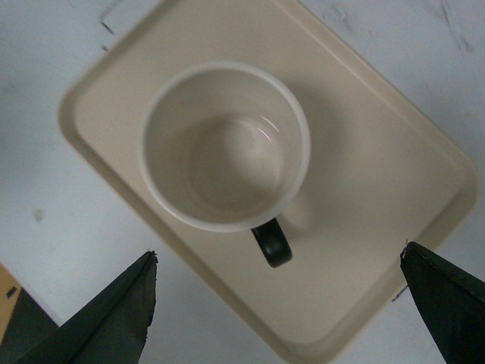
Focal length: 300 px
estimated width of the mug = 9 centimeters
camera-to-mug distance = 25 centimeters
